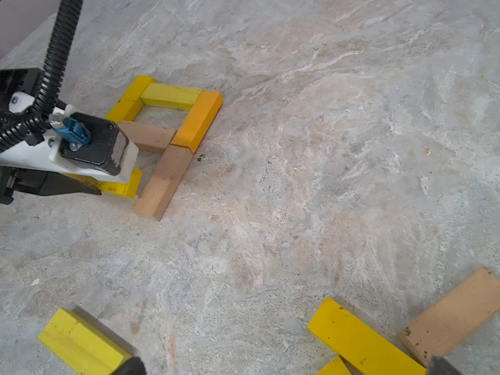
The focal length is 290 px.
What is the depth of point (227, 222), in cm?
31.0
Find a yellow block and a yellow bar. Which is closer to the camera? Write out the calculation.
Yellow block: pixel (379, 360), depth ≈ 21.8 cm
Yellow bar: pixel (79, 344), depth ≈ 25.6 cm
Depths: 21.8 < 25.6
Closer: yellow block
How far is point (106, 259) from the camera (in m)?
0.31
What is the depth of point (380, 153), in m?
0.32
